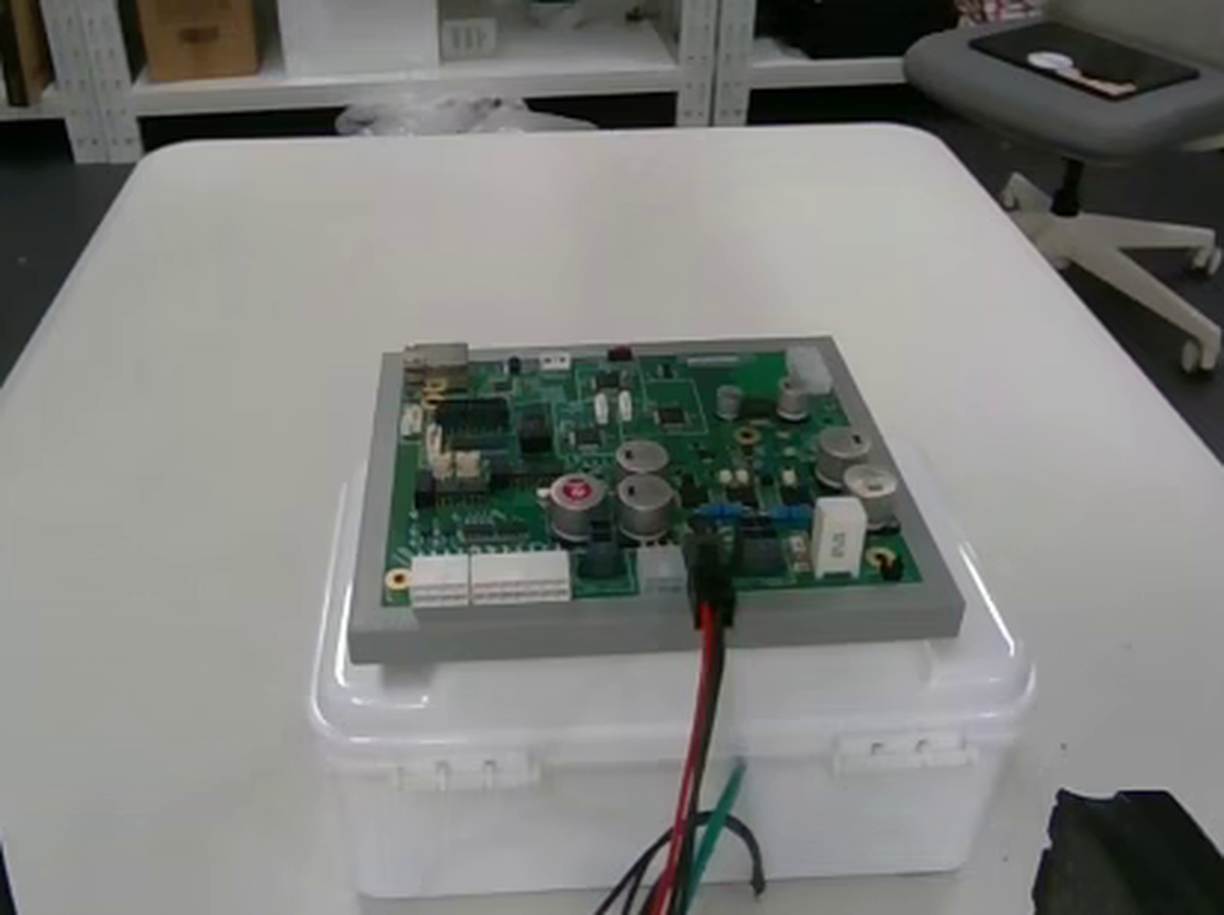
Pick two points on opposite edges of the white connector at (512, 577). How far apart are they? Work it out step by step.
Physical span ≈ 3.2 cm
Edges: (469, 577), (570, 577)
Apparent span = 570 − 469 = 101 px
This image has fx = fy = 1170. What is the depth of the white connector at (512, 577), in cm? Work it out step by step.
Depth = focal length × physical span ÷ apparent span = 1170 × 3.2 ÷ 101 = 37.1 cm
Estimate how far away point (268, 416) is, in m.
0.711
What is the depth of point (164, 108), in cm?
255.1
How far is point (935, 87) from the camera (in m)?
2.024
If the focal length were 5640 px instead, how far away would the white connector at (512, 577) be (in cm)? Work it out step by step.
Depth = focal length × physical span ÷ apparent span = 5640 × 3.2 ÷ 101 = 178.7 cm
